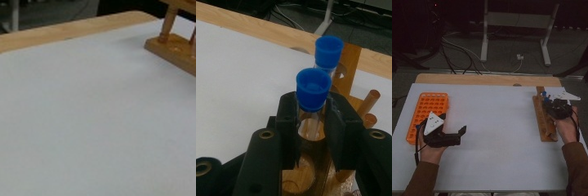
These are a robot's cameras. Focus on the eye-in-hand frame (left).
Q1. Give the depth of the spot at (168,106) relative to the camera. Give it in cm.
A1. The camera is 37.9 cm from the spot at (168,106).

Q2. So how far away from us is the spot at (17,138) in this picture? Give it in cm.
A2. It's about 28.8 cm away.

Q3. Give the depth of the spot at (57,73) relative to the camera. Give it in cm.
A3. It's roughly 39.9 cm from the lens.

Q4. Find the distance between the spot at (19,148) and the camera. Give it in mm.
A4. I'd say 275 mm.

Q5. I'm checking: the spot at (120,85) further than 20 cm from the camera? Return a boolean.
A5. True

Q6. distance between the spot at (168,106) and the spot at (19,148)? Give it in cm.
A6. About 19.1 cm, straight-line.

